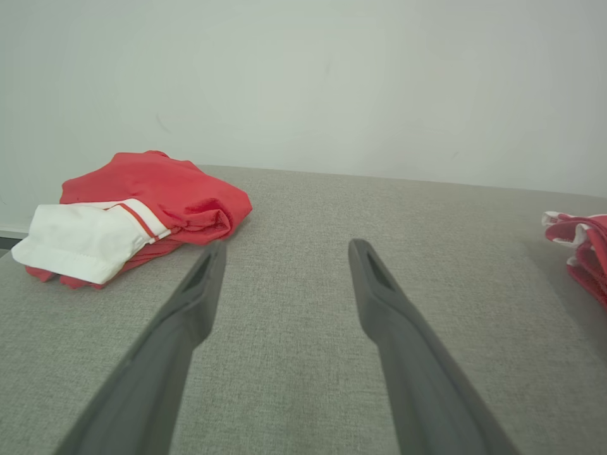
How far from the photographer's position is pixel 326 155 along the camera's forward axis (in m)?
0.625

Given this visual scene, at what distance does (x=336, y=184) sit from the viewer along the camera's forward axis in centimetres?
42.3

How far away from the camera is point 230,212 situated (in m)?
0.272

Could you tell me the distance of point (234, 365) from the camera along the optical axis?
0.190m

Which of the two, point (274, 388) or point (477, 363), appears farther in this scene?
point (477, 363)

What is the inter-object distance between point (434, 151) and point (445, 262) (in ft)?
1.332

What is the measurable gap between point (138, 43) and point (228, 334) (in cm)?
57.3

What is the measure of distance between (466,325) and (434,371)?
0.192 meters

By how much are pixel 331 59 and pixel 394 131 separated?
0.178 m

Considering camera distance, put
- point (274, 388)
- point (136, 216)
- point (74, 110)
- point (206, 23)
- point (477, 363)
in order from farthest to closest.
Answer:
1. point (74, 110)
2. point (206, 23)
3. point (136, 216)
4. point (477, 363)
5. point (274, 388)

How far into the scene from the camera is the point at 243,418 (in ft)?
0.544

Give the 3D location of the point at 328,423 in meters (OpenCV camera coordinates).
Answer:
(0.014, 0.112, 0.169)

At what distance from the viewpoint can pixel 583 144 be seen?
1.988 ft

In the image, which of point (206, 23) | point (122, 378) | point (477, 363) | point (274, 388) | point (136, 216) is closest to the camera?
point (122, 378)

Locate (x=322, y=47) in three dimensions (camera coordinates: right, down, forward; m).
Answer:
(0.033, -0.311, 0.535)

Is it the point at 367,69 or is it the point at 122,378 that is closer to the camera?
the point at 122,378

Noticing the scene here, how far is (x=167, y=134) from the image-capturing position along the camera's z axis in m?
0.607

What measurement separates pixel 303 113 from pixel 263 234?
14.43 inches

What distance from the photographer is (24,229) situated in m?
0.725

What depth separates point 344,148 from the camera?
2.030 feet

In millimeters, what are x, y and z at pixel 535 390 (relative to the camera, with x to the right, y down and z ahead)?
(146, 103, 190)

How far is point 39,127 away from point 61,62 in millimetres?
152

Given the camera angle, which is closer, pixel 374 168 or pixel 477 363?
pixel 477 363
